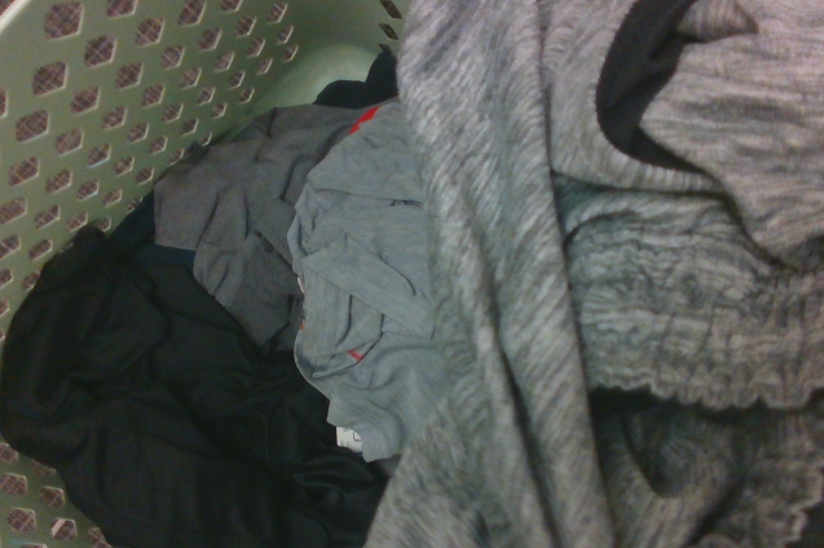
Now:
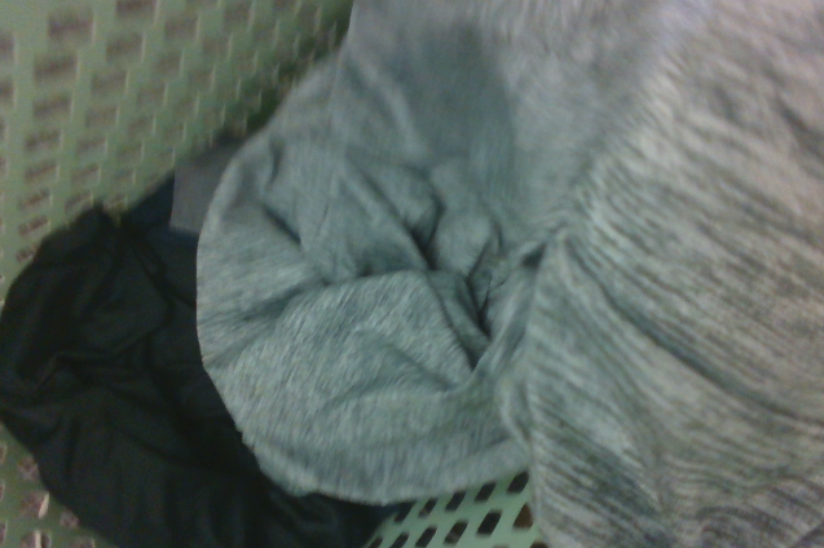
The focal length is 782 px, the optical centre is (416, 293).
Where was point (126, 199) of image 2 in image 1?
[109, 226]
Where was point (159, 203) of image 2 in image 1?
[141, 226]
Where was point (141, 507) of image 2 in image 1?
[176, 505]
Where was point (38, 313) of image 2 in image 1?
[47, 338]
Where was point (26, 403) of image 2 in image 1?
[48, 426]
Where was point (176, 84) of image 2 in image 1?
[172, 98]
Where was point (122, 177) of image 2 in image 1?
[116, 198]
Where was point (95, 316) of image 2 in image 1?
[97, 337]
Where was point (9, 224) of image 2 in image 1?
[24, 247]
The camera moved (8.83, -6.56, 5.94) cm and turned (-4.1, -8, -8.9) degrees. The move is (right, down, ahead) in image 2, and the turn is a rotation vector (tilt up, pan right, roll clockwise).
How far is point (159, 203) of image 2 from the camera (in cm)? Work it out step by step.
Same point in image 1: (141, 226)
Lens distortion: small
With the camera's turn undone = (141, 226) rotated by (4.1, 8, 8.9) degrees = (274, 140)
Parallax in x = 274 - 159 = 115 px
Pixels from centre = 274 - 416 = -142 px
Depth = (focal length * move right - pixels from centre * move ahead) / parallax = (782 * 8.83 - (-142) * 5.94) / 115 = (6905.06 - (-843.48)) / 115 = 7748.54 / 115 = 67.4 cm
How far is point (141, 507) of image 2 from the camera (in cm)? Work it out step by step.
Same point in image 1: (176, 505)
Lens distortion: small
With the camera's turn undone = (176, 505) rotated by (4.1, 8, 8.9) degrees = (270, 411)
Parallax in x = 270 - 141 = 129 px
Pixels from centre = 270 - 416 = -146 px
Depth = (focal length * move right - pixels from centre * move ahead) / parallax = (782 * 8.83 - (-146) * 5.94) / 129 = (6905.06 - (-867.24)) / 129 = 7772.3 / 129 = 60.3 cm
